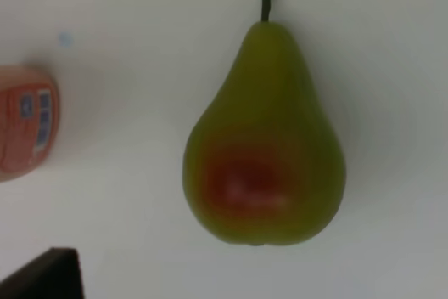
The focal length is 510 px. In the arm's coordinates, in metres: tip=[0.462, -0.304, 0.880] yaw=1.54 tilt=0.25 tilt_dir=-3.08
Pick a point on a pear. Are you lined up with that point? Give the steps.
Pear: at (263, 149)
Spot straight below the gripper: (287, 192)
Gap right in the image ~ -0.010 m
Gap up in the image ~ 0.017 m
Image right, in the arm's axes = (cos(yaw), sin(yaw)) = (cos(1.54), sin(1.54)) = (0.031, 1.000)
Image up, in the arm's axes = (-sin(yaw), cos(yaw)) = (-1.000, 0.031)
Move = gap right * image right + gap up * image up = -0.010 * (0.031, 1.000) + 0.017 * (-1.000, 0.031) = (-0.017, -0.009) m
New position = tip + move = (0.462, -0.304) + (-0.017, -0.009) = (0.445, -0.313) m
Distance to move = sqrt((-0.017)**2 + (-0.009)**2) = 0.019 m
Lined up (within 0.02 m)? 0.019 < 0.02, so yes
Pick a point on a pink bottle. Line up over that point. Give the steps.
Pink bottle: at (26, 122)
Spot straight below the gripper: (287, 192)
Gap right in the image ~ -0.120 m
Gap up in the image ~ 0.023 m
Image right, in the arm's axes = (cos(yaw), sin(yaw)) = (cos(1.54), sin(1.54)) = (0.031, 1.000)
Image up, in the arm's axes = (-sin(yaw), cos(yaw)) = (-1.000, 0.031)
Move = gap right * image right + gap up * image up = -0.120 * (0.031, 1.000) + 0.023 * (-1.000, 0.031) = (-0.027, -0.119) m
New position = tip + move = (0.462, -0.304) + (-0.027, -0.119) = (0.435, -0.423) m
Distance to move = sqrt((-0.027)**2 + (-0.119)**2) = 0.122 m
Already lined up (within 0.02 m)? 0.122 >= 0.02, so no
